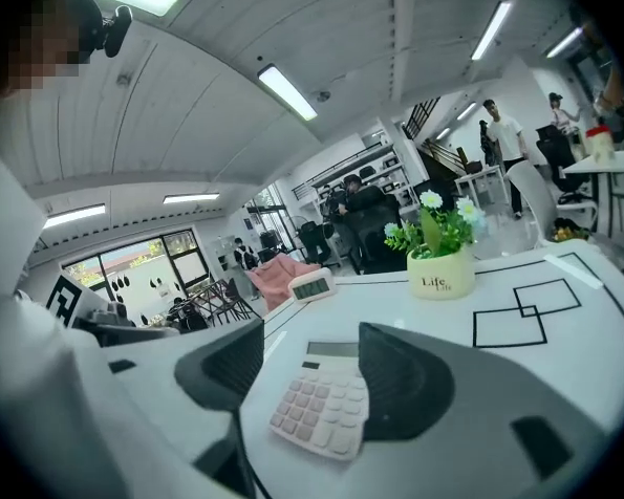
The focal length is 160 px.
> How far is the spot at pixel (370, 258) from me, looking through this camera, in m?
Roughly 1.41 meters.
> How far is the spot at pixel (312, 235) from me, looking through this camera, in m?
Roughly 2.97 meters.
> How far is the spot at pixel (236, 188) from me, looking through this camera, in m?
Roughly 3.60 meters.
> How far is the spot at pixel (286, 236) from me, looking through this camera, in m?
Roughly 5.13 meters.
